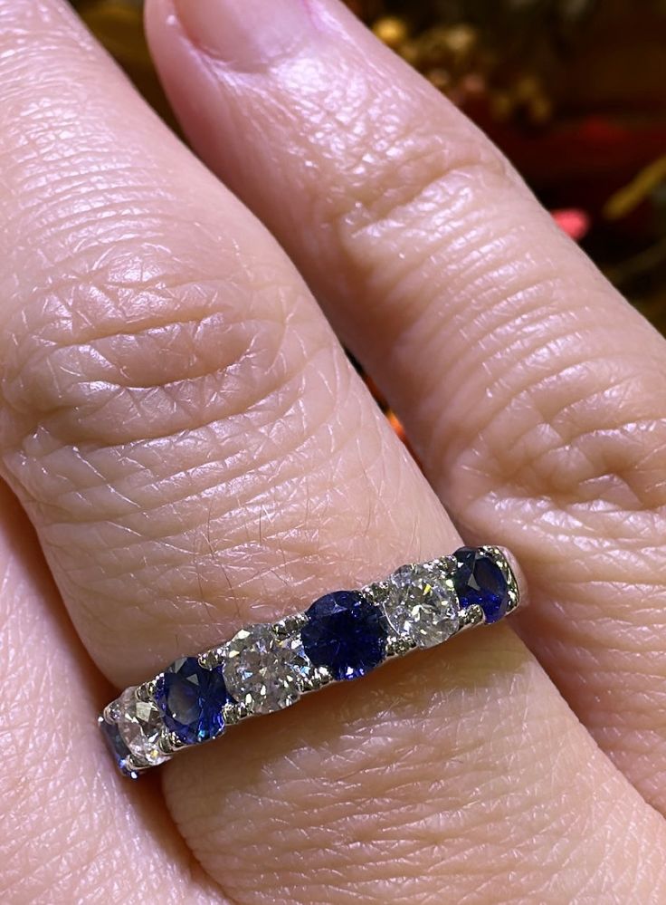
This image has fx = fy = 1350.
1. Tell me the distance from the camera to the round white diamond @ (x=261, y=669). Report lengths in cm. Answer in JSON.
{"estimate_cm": 5.9}
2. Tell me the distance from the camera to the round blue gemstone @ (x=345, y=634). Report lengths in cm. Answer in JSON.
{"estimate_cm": 5.9}
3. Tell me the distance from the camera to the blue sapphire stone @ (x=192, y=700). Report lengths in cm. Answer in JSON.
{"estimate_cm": 5.9}
